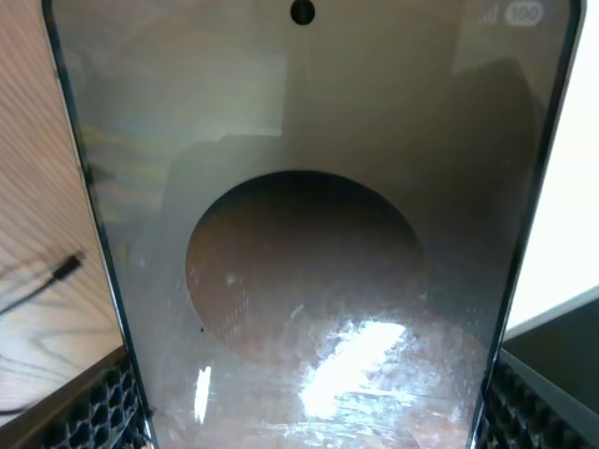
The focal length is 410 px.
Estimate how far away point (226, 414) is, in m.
0.100
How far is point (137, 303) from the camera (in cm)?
8.9
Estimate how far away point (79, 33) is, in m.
0.064
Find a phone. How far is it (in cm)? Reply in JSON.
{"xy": [313, 145], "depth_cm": 7.1}
